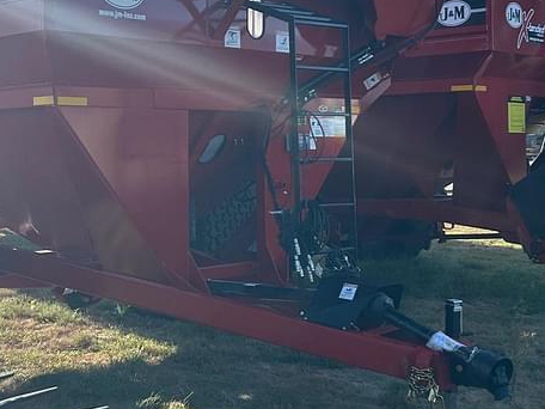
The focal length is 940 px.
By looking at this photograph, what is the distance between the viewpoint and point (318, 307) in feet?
12.3

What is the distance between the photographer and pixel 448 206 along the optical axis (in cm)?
661

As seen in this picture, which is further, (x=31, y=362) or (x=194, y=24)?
(x=31, y=362)

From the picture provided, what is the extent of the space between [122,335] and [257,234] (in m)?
1.39

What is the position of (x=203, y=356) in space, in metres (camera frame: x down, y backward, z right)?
(0.84, -5.23, -0.39)

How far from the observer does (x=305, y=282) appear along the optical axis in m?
4.38

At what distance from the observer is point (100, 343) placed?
5.49m

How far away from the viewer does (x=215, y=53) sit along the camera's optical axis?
172 inches

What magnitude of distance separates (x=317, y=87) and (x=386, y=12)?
506 millimetres

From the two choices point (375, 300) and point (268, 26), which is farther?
point (268, 26)

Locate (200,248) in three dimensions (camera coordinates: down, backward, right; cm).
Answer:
(24, -521, -40)

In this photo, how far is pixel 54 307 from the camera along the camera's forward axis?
649 centimetres

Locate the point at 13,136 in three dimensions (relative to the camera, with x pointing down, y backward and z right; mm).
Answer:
(-322, -4387, -1243)

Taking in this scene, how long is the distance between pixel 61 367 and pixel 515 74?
140 inches

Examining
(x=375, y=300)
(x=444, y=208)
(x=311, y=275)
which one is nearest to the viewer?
(x=375, y=300)

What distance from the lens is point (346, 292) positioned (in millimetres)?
3727

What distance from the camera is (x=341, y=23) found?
185 inches

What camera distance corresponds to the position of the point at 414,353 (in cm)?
336

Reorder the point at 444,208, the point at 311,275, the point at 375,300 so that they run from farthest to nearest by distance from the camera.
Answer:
the point at 444,208 > the point at 311,275 > the point at 375,300

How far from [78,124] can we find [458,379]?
1.83 m

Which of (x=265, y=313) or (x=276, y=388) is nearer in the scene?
(x=265, y=313)

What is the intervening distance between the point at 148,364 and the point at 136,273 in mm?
837

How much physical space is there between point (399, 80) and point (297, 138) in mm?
2147
